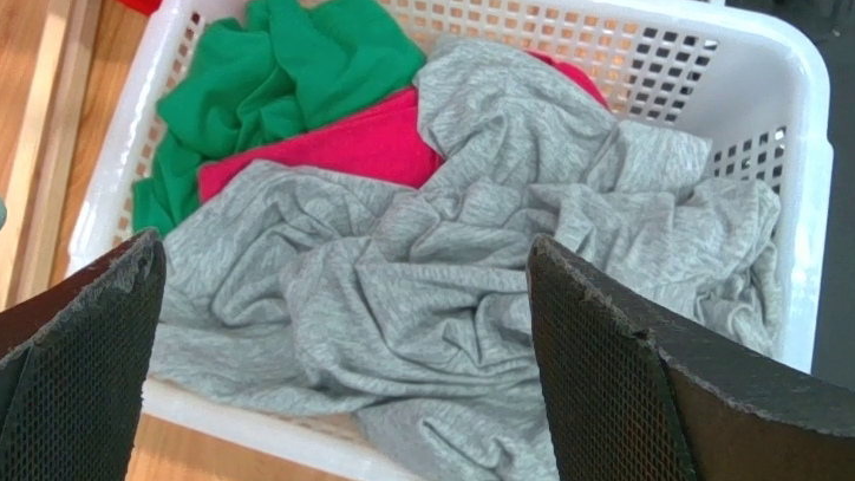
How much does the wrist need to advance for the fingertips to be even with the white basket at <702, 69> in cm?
around 22.1 cm
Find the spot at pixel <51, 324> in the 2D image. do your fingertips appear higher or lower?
higher
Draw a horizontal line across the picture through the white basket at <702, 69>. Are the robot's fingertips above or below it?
below
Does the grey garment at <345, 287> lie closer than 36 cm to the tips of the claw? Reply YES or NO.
YES
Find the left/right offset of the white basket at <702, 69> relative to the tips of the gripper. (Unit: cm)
19.0 cm right
